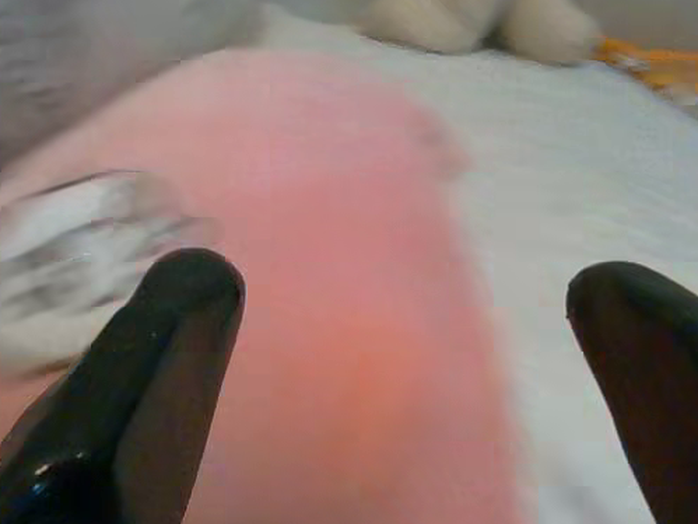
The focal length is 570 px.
Prompt: Depth estimate for point (577, 209), please. In m, please. Tell me briefly.
Response: The distance between the lens and point (577, 209) is 0.565 m.

Prompt: What's the distance to point (508, 245) from the camera position (m)? Tell me briefly.
Response: The estimated depth of point (508, 245) from the camera is 0.474 m.

Prompt: Report the point-to-point distance between point (111, 376) and point (508, 245). In m, please. Tell me briefly.
Response: A string stretched from point (111, 376) to point (508, 245) would measure 0.440 m.

